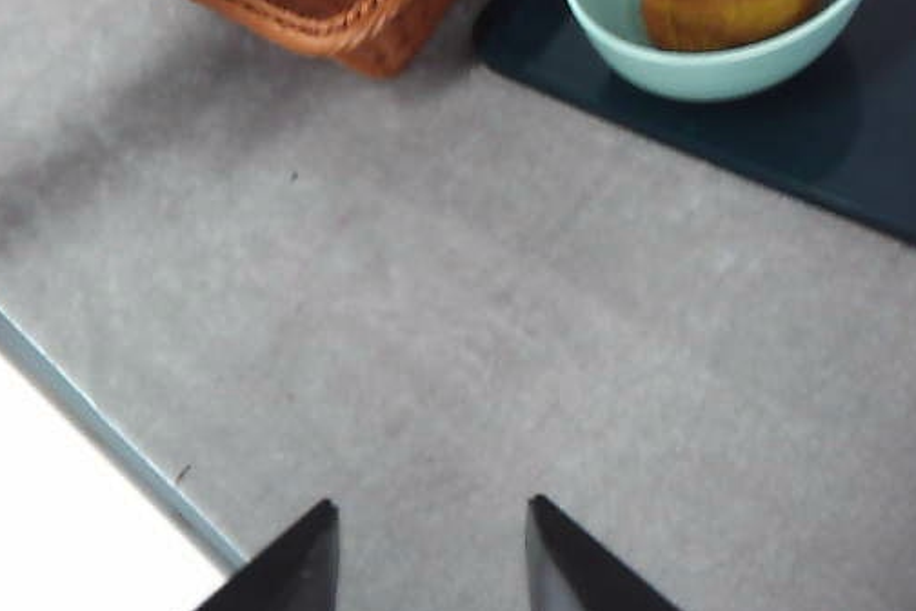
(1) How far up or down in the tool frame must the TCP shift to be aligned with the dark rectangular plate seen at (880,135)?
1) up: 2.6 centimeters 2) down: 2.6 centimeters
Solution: 1) up: 2.6 centimeters
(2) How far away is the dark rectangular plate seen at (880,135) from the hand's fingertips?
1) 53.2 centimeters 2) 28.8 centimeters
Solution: 2) 28.8 centimeters
